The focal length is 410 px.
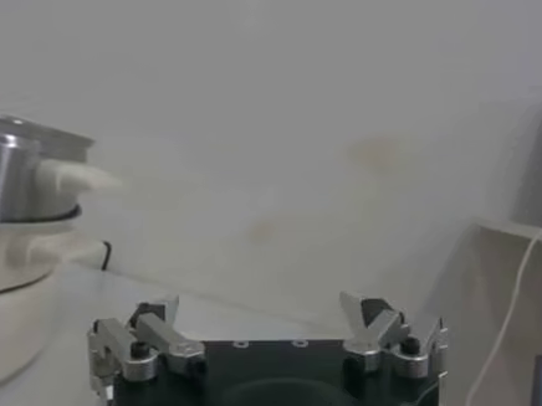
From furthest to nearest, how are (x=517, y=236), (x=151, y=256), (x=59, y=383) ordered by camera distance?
(x=151, y=256)
(x=517, y=236)
(x=59, y=383)

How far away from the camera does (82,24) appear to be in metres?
0.690

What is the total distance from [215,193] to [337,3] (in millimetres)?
395

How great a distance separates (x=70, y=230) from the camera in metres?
0.348

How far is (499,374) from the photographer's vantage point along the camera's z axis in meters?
0.783

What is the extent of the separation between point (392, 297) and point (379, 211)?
157 millimetres

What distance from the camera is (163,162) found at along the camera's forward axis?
70.7cm

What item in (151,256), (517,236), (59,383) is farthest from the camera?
(151,256)

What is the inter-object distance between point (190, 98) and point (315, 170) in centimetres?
25.2

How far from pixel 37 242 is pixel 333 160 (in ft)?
1.759

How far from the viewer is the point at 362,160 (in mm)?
742

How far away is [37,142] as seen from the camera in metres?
0.298

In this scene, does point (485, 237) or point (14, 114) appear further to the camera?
point (485, 237)

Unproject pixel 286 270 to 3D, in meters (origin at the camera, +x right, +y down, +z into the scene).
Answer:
(0.027, 0.120, 0.735)

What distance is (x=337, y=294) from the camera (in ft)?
2.441

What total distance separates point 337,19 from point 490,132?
0.342 meters

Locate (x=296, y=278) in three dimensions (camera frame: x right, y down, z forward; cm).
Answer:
(4.4, 13.6, 73.7)

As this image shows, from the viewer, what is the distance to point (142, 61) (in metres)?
0.702

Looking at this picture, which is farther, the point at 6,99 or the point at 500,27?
the point at 500,27

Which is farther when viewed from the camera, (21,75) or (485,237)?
(485,237)

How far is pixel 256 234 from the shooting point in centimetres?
72.8

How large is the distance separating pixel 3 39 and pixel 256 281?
613 mm

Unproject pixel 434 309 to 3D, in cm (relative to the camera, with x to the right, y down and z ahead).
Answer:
(29.7, 19.5, 76.3)
